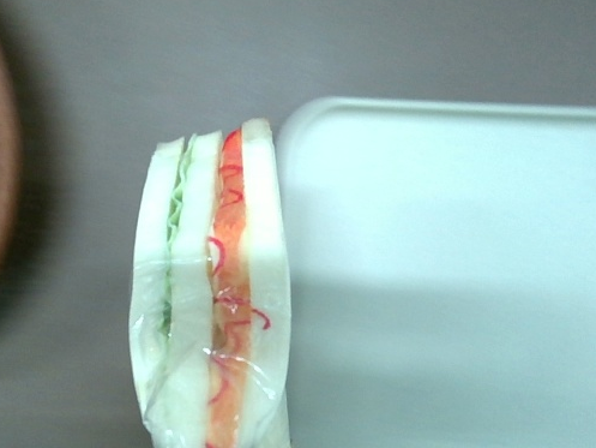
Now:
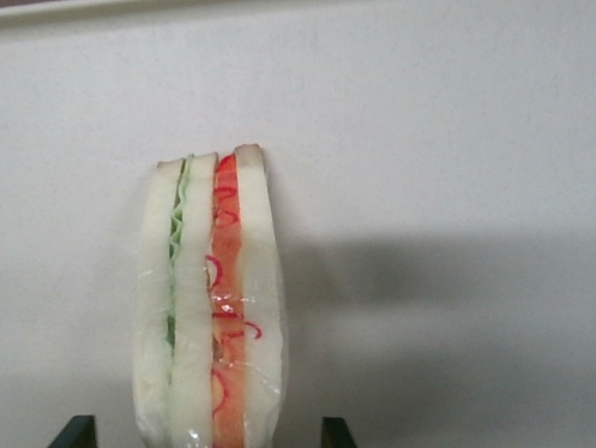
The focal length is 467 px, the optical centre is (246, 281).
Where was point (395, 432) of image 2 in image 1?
out of view
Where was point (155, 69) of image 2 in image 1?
[558, 156]
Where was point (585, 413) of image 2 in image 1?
out of view
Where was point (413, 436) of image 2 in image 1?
out of view
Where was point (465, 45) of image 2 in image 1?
out of view
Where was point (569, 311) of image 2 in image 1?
out of view
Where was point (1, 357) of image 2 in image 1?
[372, 348]
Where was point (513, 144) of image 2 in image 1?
out of view
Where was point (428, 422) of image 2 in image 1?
out of view
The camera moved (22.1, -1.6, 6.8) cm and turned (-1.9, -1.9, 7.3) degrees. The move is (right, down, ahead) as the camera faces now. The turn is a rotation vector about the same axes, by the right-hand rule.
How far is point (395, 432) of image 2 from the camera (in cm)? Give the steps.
Match in image 1: out of view, so can't triangulate
Depth by eye ≈ 22.7 cm
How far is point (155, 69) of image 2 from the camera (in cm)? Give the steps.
Match in image 1: (558, 156)
Lens distortion: small
With the camera's turn undone = (558, 156) rotated by (1.9, 1.9, -7.3) degrees = (564, 95)
Disparity in x = 564 - 155 = 409 px
Pixels from centre = 564 - 246 = 318 px
Depth = (focal length × move right - pixels from centre × move ahead) / disparity = (467 × 22.1 - 318 × 6.8) / 409 = (10320.7 - 2162.4) / 409 = 8158.3 / 409 = 19.9 cm
